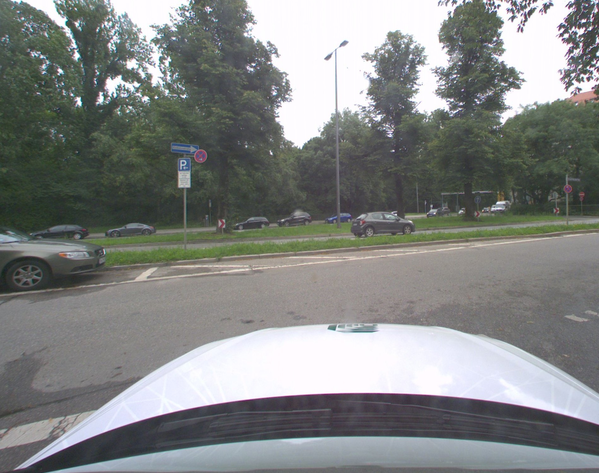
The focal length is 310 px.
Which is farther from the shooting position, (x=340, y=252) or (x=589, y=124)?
(x=340, y=252)

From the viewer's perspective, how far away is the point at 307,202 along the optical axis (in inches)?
2115

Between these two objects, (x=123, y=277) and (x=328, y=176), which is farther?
(x=328, y=176)

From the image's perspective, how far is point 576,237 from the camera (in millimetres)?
12123

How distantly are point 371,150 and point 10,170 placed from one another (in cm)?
3708

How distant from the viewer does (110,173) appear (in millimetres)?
42138

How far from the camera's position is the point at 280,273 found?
7.69 meters

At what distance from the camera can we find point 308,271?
7.72 metres

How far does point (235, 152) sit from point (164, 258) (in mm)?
11021

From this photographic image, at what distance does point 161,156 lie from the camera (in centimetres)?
2170

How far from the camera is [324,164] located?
48100 millimetres

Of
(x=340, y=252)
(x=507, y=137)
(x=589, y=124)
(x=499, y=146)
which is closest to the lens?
(x=589, y=124)

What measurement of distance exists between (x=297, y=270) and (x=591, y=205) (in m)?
50.7

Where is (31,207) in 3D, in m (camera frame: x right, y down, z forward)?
(-28.56, -3.37, 38.30)

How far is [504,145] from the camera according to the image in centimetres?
2545

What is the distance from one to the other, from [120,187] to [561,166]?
52856 millimetres

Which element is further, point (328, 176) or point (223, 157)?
point (328, 176)

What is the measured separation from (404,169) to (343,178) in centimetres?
2367

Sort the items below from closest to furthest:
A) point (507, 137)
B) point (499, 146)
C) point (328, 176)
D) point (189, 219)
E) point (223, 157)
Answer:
point (223, 157) < point (499, 146) < point (507, 137) < point (189, 219) < point (328, 176)

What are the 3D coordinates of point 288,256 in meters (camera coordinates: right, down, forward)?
(-0.26, 0.63, 10.19)

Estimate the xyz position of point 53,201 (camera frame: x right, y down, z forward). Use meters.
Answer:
(-33.12, -5.07, 47.85)

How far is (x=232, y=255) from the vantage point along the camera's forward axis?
10245 millimetres

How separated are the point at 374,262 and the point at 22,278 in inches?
305
